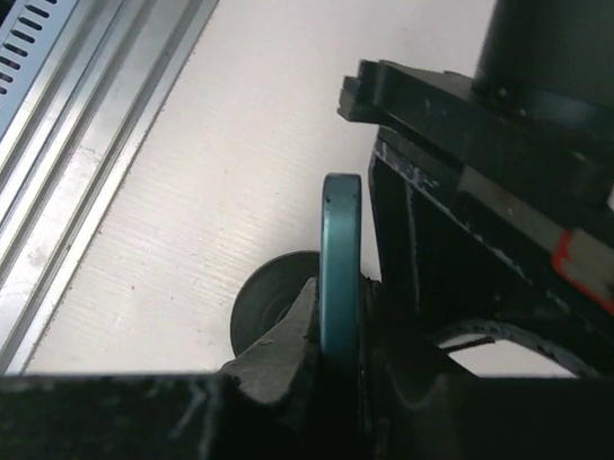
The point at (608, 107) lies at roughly 3in from the camera.
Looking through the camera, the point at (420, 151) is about 5in away.
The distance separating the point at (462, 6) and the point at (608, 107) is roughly 14in.
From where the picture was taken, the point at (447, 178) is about 4in away.
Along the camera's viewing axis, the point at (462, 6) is 16in out.
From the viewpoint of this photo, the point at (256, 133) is 15in away.
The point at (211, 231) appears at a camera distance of 15in.
